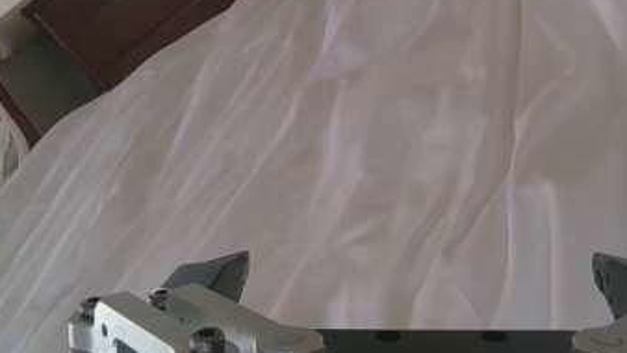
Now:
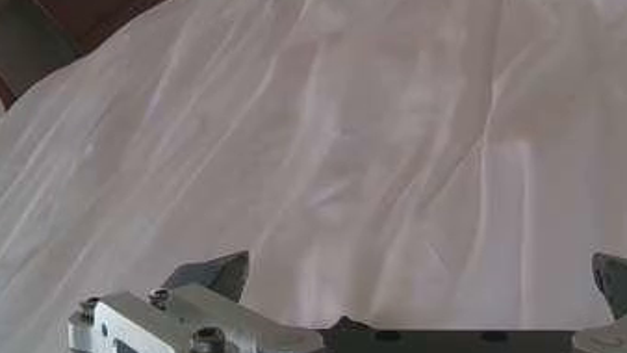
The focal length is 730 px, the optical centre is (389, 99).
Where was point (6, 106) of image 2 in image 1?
[30, 144]
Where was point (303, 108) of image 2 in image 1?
[327, 147]
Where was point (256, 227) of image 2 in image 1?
[285, 268]
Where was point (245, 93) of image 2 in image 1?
[269, 132]
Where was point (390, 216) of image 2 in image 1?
[418, 258]
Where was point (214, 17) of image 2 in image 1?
[234, 53]
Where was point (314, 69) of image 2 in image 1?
[336, 107]
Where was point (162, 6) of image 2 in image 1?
[182, 42]
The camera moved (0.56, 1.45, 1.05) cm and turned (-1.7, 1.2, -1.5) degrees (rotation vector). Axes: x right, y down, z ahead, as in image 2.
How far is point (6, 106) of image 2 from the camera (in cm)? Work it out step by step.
In image 1: (30, 144)
Lens distortion: small
Without the rotation = (30, 144) rotated by (1.7, -1.2, 1.5) degrees = (10, 113)
Parallax in y = 113 - 106 = 7 px, too small to triangulate
Estimated depth ~ 289.5 cm
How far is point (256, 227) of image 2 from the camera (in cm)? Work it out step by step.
In image 1: (285, 268)
Lens distortion: small
Without the rotation = (285, 268) rotated by (1.7, -1.2, 1.5) degrees = (266, 243)
Parallax in y = 243 - 227 = 16 px
Pixels from centre = 243 - 99 = 144 px
Depth = (focal length * move down - pixels from centre * move ahead) / parallax = (730 * 1.45 - 144 * 1.05) / 16 = (1058.5 - 151.2) / 16 = 907.3 / 16 = 56.7 cm
